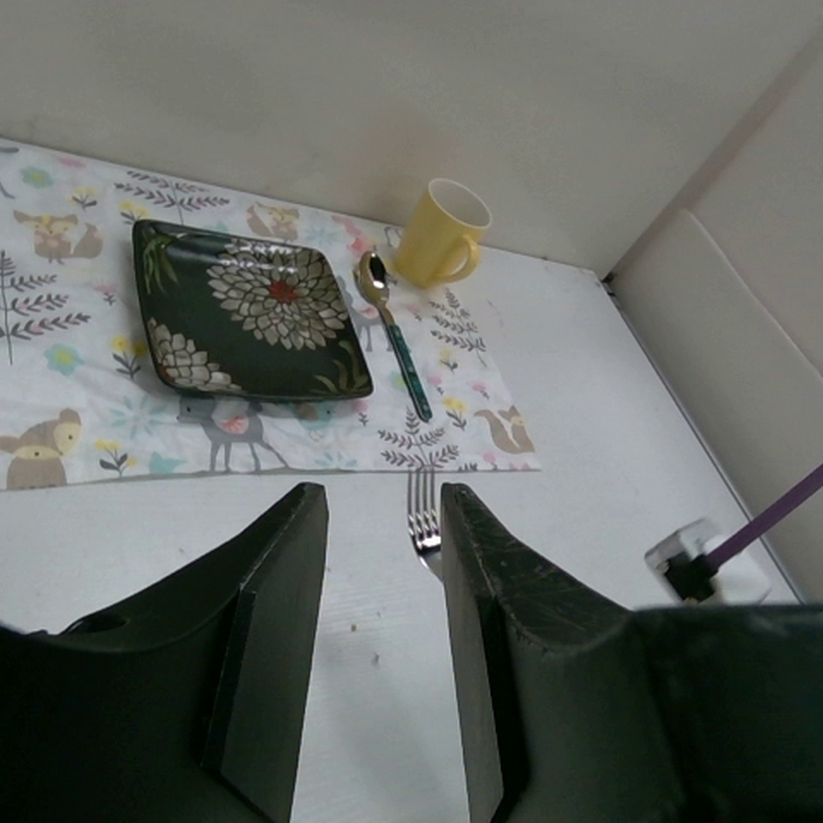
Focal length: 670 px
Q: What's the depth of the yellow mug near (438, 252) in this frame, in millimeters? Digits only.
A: 730
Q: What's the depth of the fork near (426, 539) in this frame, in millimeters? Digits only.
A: 557
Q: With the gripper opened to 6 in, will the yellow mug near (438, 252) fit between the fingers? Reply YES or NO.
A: YES
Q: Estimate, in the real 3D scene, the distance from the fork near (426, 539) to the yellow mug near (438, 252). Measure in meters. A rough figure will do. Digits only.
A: 0.33
